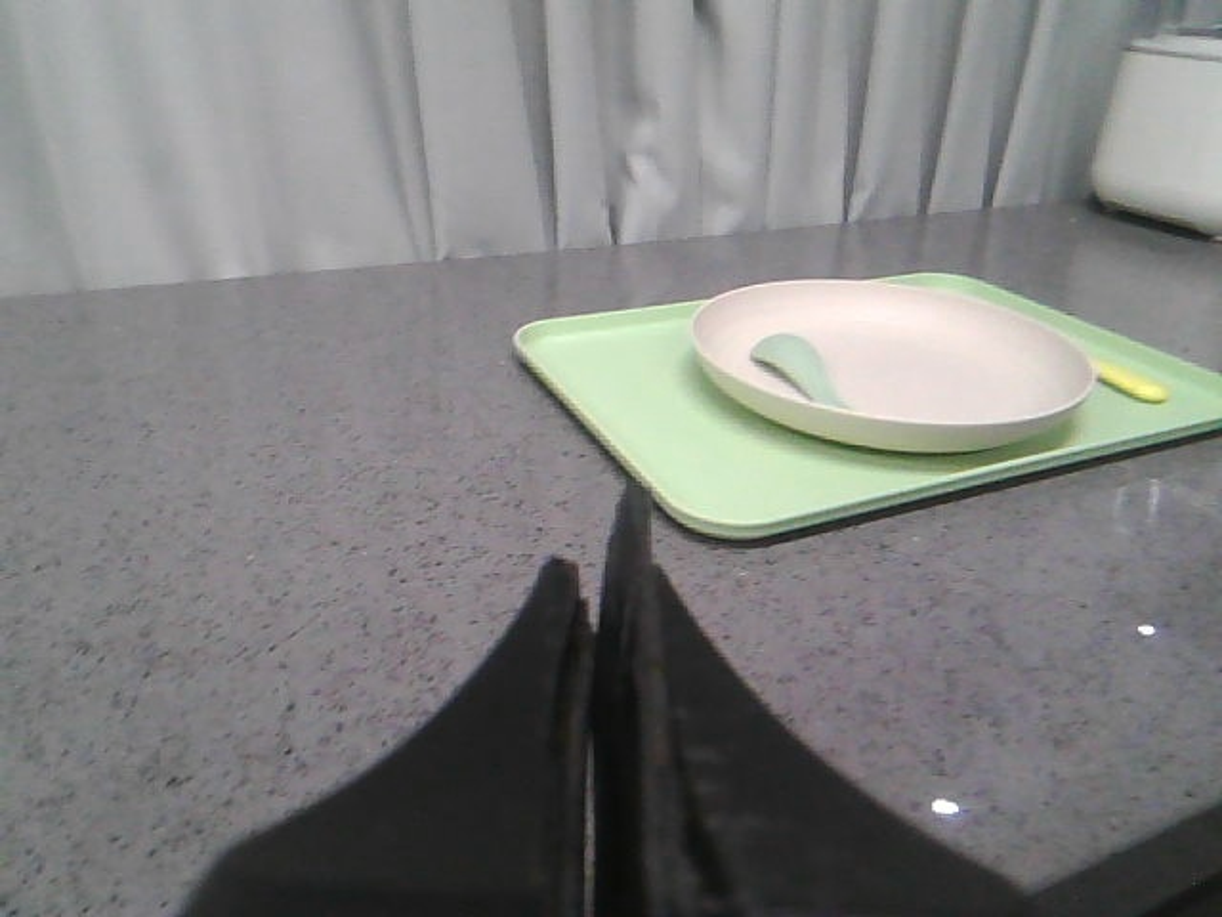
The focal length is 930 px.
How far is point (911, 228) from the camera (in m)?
0.93
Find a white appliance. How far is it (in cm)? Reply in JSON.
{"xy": [1156, 167], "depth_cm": 92.7}
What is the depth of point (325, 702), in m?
0.32
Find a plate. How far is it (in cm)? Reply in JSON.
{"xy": [940, 371], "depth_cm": 57.0}
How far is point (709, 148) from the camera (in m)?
0.86
